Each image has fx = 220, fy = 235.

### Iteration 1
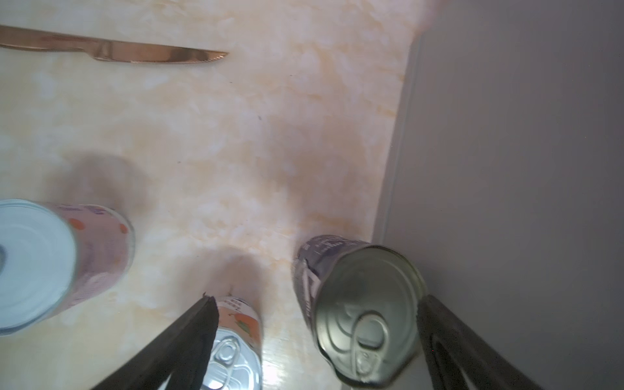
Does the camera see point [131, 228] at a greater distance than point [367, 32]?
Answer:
No.

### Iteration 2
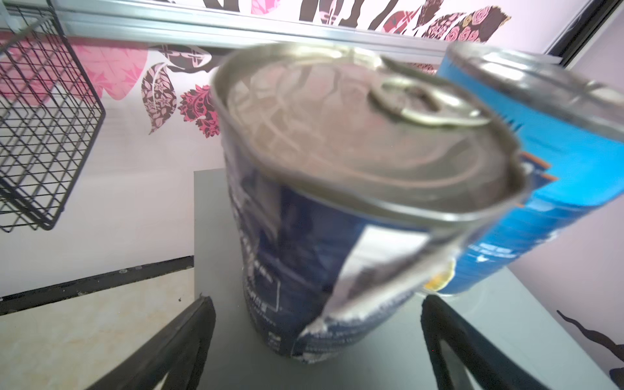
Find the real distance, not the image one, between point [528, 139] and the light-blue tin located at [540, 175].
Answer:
Around 1.4 centimeters.
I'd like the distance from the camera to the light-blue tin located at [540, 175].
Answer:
Around 7.5 centimeters.
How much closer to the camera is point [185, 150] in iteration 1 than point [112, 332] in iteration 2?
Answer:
15.3 centimeters.

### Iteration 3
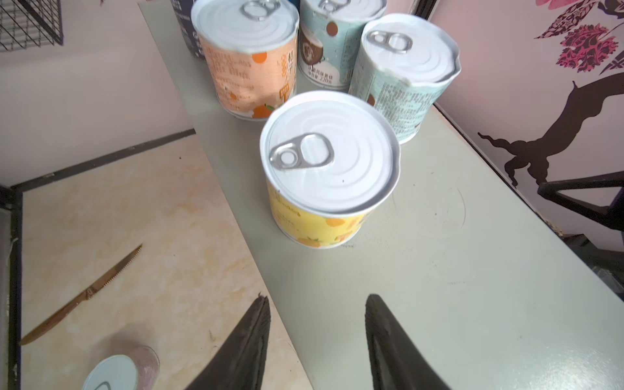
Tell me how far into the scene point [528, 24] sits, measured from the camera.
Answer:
Around 51.5 centimeters.
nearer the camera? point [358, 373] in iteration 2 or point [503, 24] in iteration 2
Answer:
Point [358, 373] in iteration 2.
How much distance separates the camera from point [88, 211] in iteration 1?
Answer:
Around 16.5 centimeters.
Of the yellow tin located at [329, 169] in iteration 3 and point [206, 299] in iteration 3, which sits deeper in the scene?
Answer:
Point [206, 299] in iteration 3.
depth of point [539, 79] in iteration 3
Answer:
Around 53.3 centimeters.
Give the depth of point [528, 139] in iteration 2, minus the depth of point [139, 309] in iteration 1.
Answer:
-11.8 centimeters.
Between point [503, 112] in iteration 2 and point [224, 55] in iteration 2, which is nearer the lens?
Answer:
Point [503, 112] in iteration 2.
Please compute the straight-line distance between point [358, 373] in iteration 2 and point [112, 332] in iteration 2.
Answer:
Around 47.0 centimeters.
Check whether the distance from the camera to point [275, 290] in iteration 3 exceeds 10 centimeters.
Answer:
Yes.
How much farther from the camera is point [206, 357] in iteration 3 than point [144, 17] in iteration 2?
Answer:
18.2 centimeters.
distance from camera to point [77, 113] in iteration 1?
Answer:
Around 19.7 centimeters.
